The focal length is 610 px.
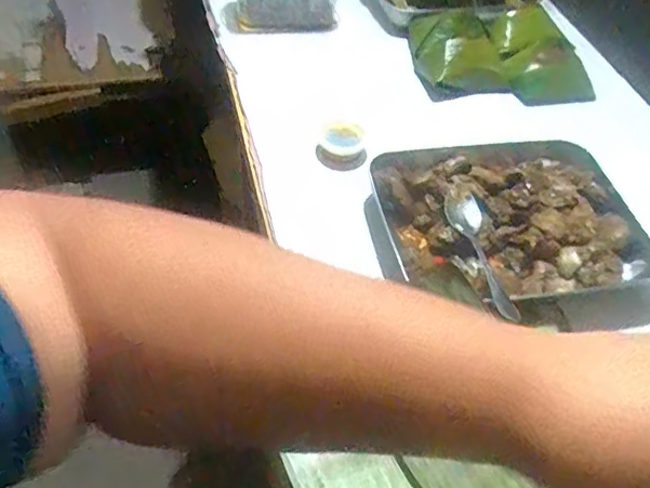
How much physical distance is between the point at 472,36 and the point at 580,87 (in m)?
0.153

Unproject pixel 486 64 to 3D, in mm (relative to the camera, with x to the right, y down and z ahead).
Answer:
(204, -228, 763)

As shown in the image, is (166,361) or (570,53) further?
(570,53)

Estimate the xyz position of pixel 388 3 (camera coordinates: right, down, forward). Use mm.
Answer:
(91, -342, 857)

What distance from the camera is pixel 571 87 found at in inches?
30.44

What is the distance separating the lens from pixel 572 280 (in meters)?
0.556

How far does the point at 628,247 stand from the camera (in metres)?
0.592

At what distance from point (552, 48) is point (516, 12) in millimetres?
95

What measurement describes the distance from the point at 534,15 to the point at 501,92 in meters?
0.145

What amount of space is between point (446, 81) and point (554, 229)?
0.871 feet

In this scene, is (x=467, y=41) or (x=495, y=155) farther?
(x=467, y=41)

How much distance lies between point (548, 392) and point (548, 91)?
0.603m

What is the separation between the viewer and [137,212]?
0.282 metres

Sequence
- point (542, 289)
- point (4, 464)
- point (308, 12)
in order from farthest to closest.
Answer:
point (308, 12), point (542, 289), point (4, 464)

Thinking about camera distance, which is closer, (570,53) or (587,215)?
(587,215)

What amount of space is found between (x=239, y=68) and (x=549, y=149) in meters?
0.436

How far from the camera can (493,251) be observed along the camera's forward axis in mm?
597

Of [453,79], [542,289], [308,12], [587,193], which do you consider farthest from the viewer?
[308,12]

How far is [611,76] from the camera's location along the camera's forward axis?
81.3 centimetres

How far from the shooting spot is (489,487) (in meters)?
0.432

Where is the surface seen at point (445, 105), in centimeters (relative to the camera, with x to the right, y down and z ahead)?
(15.3, -17.7, 76.9)

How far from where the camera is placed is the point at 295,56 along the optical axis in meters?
0.880

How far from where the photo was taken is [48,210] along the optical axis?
0.889 ft
